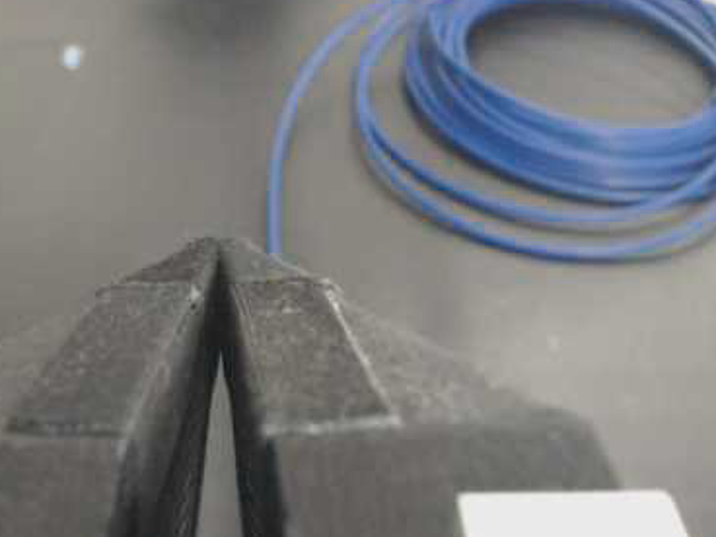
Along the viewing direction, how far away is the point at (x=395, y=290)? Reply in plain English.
Maybe 0.522 m.

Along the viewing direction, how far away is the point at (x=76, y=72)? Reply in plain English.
Maybe 0.635 m.

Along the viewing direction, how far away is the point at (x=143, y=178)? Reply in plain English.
Maybe 0.566 m.

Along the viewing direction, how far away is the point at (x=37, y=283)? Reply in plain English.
Maybe 0.504 m.

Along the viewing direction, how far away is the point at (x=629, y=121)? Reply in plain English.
Maybe 0.616 m.

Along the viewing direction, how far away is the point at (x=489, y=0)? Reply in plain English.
Maybe 0.667 m.

